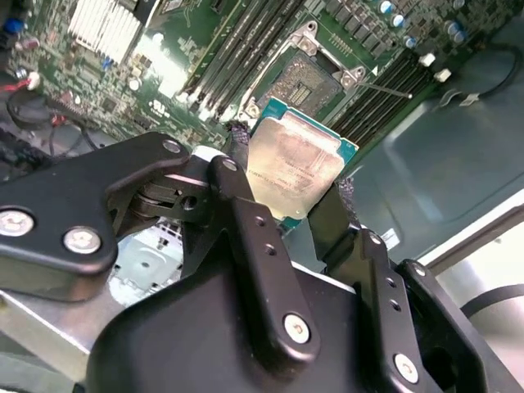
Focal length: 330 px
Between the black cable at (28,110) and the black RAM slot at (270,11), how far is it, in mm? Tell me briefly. Close to 234 mm.
